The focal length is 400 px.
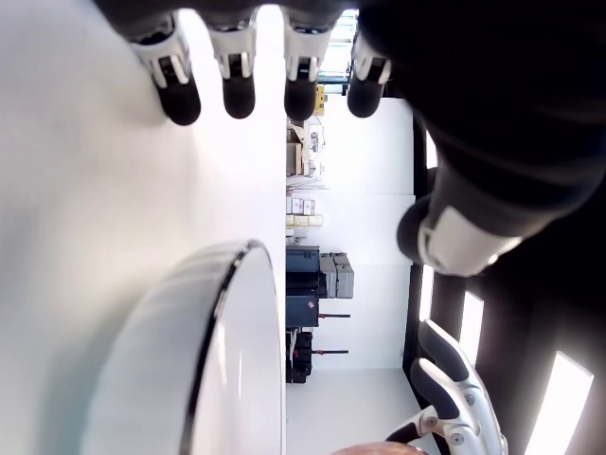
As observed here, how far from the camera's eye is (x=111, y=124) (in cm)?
10.1

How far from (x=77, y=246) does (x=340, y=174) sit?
12.027 ft

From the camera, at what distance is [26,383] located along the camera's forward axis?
6.4 centimetres

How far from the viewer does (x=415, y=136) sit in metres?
3.525

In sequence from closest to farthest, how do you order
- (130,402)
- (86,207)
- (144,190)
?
(130,402) → (86,207) → (144,190)

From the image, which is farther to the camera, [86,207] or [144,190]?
[144,190]

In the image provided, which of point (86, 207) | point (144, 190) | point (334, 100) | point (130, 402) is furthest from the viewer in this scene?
point (334, 100)

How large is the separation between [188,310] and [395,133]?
3.693m

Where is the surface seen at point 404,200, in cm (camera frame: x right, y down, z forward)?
(99.0, -33.0, 369.8)

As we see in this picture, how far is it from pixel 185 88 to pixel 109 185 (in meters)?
0.045

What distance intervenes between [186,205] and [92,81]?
98 mm

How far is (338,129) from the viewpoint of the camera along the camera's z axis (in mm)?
3562

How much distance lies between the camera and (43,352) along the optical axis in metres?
0.072

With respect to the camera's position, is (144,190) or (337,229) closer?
(144,190)

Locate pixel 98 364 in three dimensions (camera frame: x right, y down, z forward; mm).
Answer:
(-59, 38, 98)

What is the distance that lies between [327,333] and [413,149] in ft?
6.802

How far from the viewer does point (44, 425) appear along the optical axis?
0.067 meters

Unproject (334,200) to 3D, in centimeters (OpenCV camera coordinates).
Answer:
(31.6, -32.7, 375.3)

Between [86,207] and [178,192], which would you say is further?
[178,192]

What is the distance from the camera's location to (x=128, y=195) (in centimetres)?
11.8

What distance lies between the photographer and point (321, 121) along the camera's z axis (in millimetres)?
3551

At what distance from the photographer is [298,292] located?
350.7 cm

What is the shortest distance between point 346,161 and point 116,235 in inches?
142.80
